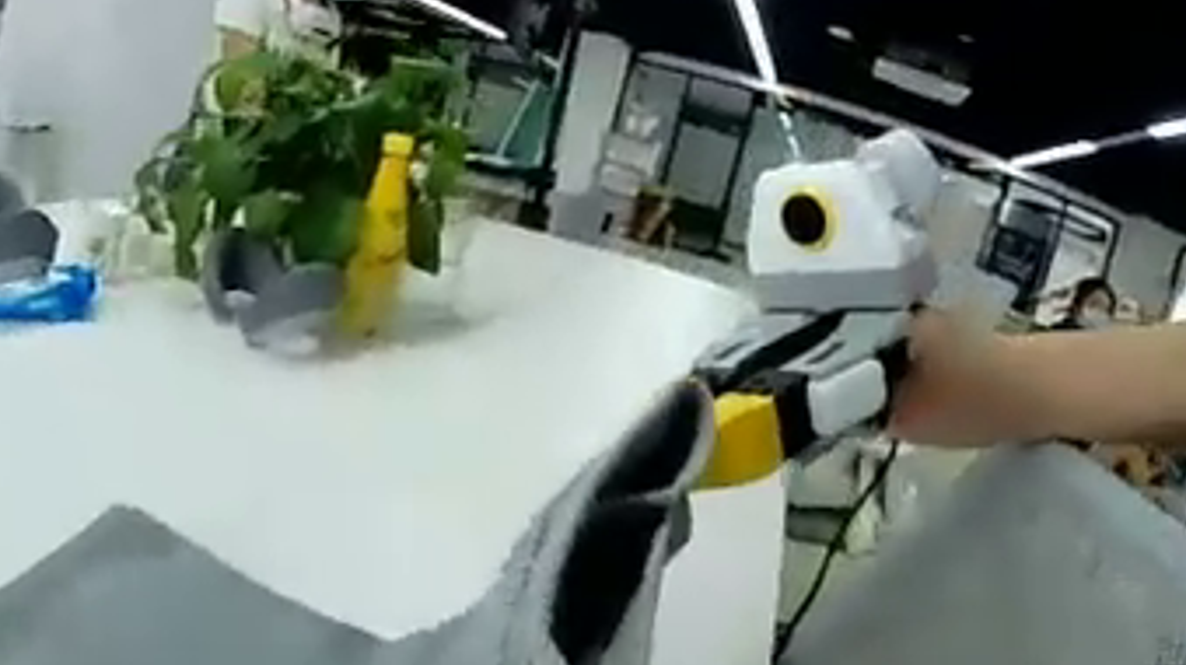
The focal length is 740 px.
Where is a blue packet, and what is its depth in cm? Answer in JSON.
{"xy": [61, 295], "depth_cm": 56.8}
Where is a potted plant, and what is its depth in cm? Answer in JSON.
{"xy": [271, 155], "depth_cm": 67.4}
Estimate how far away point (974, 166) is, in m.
4.985
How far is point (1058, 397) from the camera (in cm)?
31.9
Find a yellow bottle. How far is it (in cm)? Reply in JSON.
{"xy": [379, 260], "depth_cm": 71.9}
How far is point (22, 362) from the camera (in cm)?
47.6
